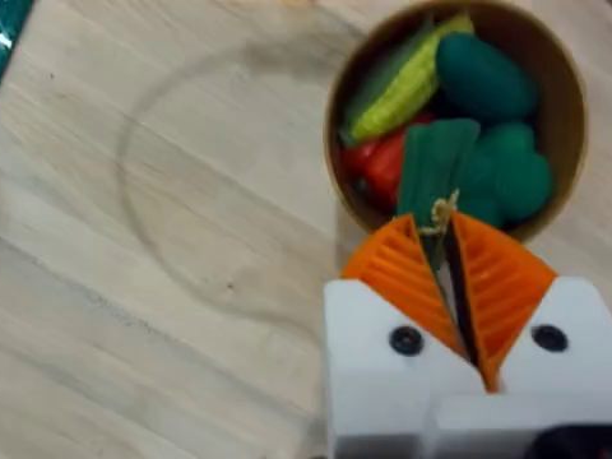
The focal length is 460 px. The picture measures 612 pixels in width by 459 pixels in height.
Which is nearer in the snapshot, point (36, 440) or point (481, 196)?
point (481, 196)

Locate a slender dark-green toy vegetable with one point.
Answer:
[432,163]

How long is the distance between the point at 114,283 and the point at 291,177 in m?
0.151

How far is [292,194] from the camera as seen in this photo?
32.3 centimetres

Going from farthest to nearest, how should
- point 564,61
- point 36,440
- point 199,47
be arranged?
1. point 36,440
2. point 199,47
3. point 564,61

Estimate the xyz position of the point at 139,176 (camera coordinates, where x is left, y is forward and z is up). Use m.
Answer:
(0.116, 0.329, 0.037)

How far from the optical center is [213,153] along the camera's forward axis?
1.061 ft

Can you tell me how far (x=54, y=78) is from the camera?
0.324 metres

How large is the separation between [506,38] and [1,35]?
323mm

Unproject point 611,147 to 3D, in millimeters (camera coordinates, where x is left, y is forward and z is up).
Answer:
(-202, 299, 54)

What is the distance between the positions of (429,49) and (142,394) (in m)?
0.309

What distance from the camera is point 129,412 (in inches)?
13.98

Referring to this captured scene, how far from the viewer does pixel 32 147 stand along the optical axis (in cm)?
33.2

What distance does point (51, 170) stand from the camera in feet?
1.095

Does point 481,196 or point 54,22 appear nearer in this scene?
point 481,196

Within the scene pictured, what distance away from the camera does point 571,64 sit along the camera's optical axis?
22.8 centimetres

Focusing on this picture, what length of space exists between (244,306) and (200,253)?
49mm

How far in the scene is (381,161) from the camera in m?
0.272
